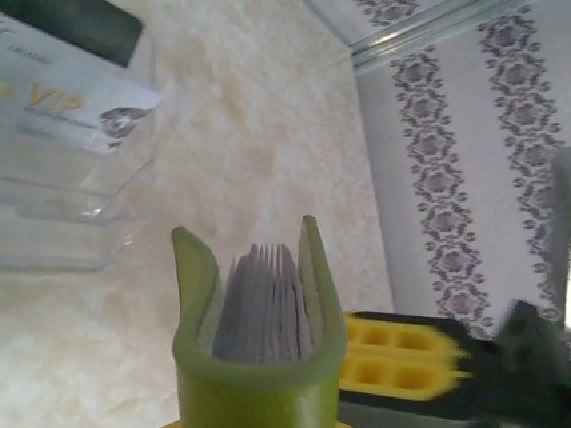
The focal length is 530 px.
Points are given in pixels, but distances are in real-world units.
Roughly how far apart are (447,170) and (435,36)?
0.679ft

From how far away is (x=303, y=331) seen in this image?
2.56 inches

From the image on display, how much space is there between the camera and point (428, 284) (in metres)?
0.760

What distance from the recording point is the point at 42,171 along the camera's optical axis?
274mm

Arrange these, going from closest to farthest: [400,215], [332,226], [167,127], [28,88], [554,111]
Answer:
1. [28,88]
2. [167,127]
3. [332,226]
4. [554,111]
5. [400,215]

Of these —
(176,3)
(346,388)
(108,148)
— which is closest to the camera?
(346,388)

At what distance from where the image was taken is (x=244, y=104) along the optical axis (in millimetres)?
488

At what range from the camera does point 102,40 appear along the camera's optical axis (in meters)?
0.254

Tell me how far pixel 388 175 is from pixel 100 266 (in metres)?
0.601

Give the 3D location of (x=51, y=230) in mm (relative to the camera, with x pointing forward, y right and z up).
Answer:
(268, -123, -8)

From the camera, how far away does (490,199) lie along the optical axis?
74.2 cm

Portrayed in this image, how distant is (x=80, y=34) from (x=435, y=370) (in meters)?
0.210

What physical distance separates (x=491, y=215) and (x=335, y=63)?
0.300m

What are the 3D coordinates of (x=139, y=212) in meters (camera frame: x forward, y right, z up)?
(0.332, -0.093, 0.001)

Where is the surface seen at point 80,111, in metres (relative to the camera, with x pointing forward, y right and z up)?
(0.251, -0.098, 0.049)

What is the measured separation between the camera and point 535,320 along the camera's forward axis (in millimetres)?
178

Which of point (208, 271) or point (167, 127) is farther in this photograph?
point (167, 127)

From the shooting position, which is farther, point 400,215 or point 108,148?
point 400,215

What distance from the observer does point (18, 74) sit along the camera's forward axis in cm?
21.4

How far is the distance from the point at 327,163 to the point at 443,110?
27.2 cm

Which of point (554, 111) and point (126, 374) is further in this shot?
point (554, 111)

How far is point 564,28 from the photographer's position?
0.737m

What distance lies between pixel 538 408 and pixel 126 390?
0.220 meters
